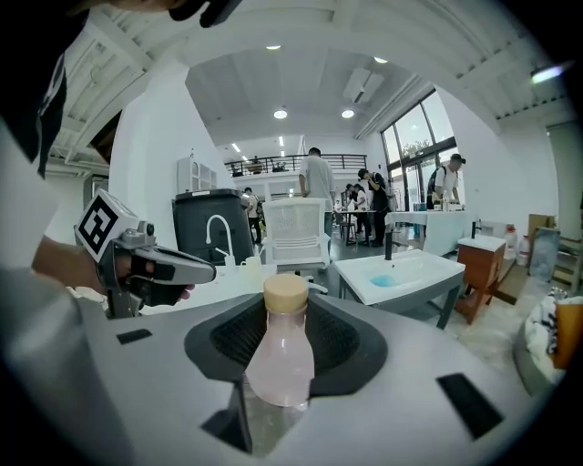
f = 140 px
**Question:** closer to camera: pixel (291, 150) or pixel (400, 126)?
A. pixel (400, 126)
B. pixel (291, 150)
**Answer:** A. pixel (400, 126)

**Question:** depth of pixel (230, 142)
A. 2.35 m
B. 3.54 m
C. 5.35 m
**Answer:** C. 5.35 m

**Question:** Tell which is farther away: pixel (268, 132) or pixel (359, 279).
A. pixel (359, 279)
B. pixel (268, 132)
**Answer:** B. pixel (268, 132)

**Question:** From the camera, how far is pixel (225, 183)?
A. 1.92 m
B. 3.56 m
C. 12.20 m
D. 6.59 m
**Answer:** B. 3.56 m

